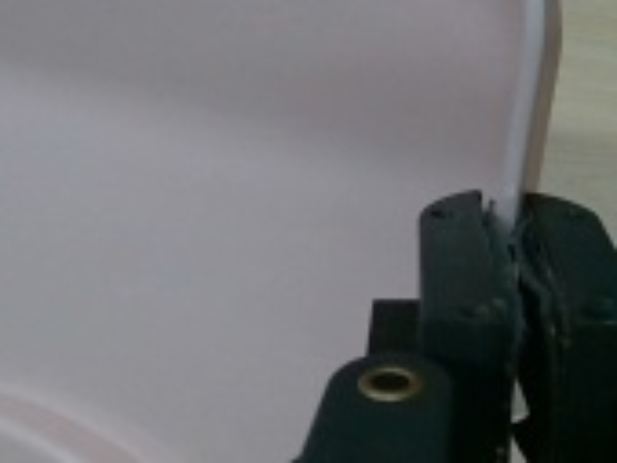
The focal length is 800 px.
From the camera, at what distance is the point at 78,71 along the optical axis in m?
0.207

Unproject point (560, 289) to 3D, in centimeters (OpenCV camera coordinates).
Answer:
(2.7, 0.6, 8.1)

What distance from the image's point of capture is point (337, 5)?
162 millimetres

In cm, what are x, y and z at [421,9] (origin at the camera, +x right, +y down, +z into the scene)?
(2.2, -4.2, 14.7)

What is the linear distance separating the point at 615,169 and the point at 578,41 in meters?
0.074

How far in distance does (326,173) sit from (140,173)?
0.175ft

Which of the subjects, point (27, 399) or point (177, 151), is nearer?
point (177, 151)

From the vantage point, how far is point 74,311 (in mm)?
218

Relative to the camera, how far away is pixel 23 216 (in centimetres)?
22.3

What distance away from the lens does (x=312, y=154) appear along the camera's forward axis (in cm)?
17.4

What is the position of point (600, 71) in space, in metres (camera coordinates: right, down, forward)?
(0.131, -0.073, 0.341)

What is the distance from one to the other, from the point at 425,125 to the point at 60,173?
0.104 meters

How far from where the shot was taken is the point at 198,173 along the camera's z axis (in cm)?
19.2

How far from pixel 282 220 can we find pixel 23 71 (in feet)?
0.278

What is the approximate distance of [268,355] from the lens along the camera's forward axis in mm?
188

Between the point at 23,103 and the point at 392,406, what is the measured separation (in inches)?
6.93

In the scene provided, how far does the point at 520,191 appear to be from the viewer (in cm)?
11.1

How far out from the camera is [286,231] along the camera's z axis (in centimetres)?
18.1

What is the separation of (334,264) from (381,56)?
4.6 cm
